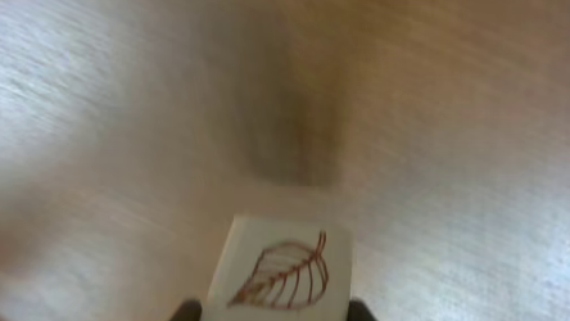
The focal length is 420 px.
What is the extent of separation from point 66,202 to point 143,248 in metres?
0.037

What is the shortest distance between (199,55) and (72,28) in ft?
0.147

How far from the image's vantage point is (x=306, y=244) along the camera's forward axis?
0.094 meters

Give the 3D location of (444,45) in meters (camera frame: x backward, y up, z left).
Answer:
(-0.107, 0.029, -0.040)

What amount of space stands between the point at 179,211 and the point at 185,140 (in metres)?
0.030

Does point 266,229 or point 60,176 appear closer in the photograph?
point 266,229

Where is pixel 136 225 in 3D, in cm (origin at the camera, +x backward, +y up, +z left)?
(-16.2, -2.6, 5.9)

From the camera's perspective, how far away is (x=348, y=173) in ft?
0.424

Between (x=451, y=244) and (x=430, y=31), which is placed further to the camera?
(x=451, y=244)

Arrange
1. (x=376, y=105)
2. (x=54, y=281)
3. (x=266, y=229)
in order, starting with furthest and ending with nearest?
(x=54, y=281) > (x=376, y=105) > (x=266, y=229)

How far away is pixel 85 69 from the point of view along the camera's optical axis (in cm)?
13.8

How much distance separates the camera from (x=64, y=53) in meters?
0.137

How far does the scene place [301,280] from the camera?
0.086m

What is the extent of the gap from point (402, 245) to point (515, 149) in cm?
4.4

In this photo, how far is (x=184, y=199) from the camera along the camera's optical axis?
0.494ft

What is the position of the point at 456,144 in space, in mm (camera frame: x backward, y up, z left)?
(-117, 4, -47)

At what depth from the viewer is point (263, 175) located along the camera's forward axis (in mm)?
137

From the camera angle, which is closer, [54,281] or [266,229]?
[266,229]

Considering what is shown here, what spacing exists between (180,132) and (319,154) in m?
0.047

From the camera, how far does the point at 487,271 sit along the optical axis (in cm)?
13.1

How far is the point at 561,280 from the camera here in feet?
0.413

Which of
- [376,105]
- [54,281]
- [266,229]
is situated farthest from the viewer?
[54,281]

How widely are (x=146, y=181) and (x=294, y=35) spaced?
0.077 metres
